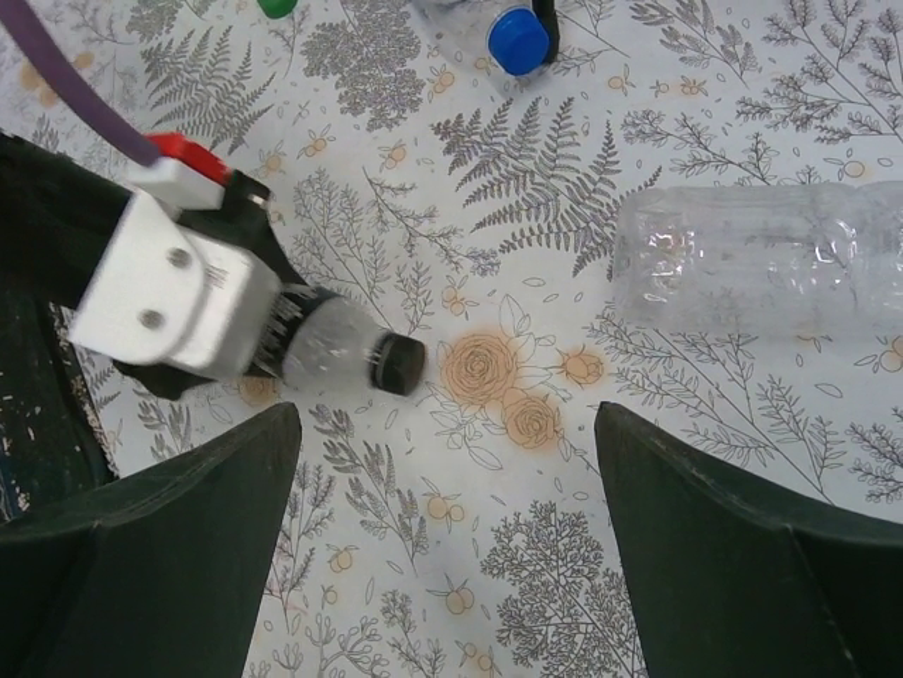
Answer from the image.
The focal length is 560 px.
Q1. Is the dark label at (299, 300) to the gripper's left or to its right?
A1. Left.

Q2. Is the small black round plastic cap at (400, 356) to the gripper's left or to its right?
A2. Left.

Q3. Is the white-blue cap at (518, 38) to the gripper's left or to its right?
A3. Right.

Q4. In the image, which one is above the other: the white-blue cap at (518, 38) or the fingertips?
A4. The white-blue cap at (518, 38).

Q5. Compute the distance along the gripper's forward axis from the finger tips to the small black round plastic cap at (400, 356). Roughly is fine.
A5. 9cm.

